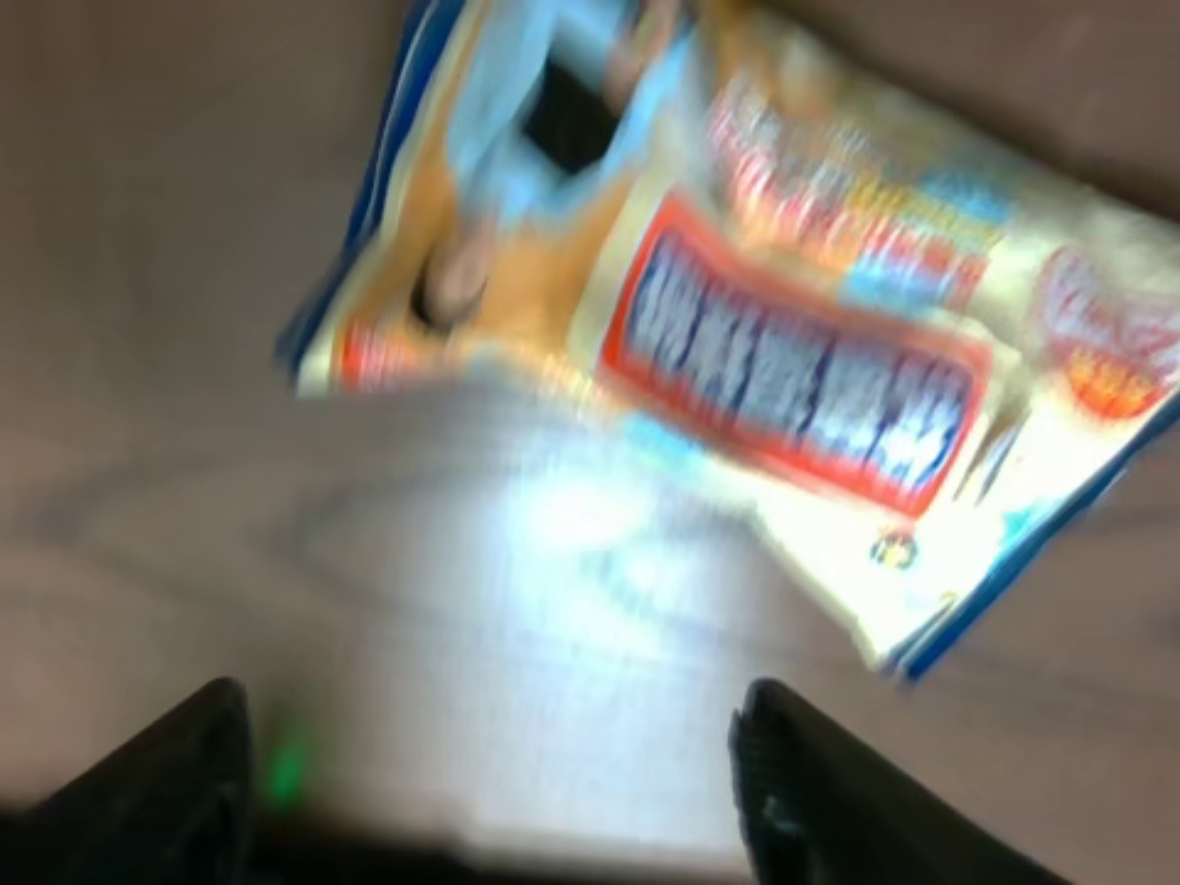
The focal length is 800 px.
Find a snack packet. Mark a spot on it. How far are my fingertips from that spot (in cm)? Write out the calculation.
Where the fingertips would meet: pixel (480, 726), depth ≈ 9.5 cm
Snack packet: pixel (682, 224), depth ≈ 21.3 cm
Forward = object depth − fingertip depth = 21.3 − 9.5 = 11.8 cm
Right of the fingertips ≈ 5.3 cm
Down from the fingertips ≈ -9.2 cm
Total distance = √(forward² + right² + down²) = √(11.8² + 5.3² + (-9.2)²) = 15.9 cm
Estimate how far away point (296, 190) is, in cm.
22.6
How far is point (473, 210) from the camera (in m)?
0.22
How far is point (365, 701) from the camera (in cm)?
32.2
